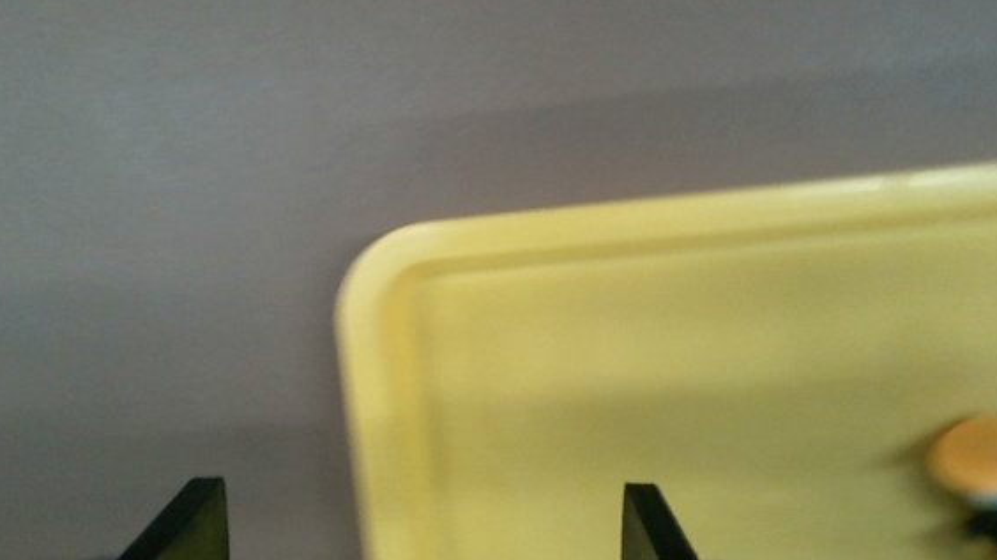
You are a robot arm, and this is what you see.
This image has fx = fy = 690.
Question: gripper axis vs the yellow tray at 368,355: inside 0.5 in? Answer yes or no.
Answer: No.

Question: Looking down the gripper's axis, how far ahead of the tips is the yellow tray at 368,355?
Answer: 9.7 cm.

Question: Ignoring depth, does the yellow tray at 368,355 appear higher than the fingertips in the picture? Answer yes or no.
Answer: Yes.

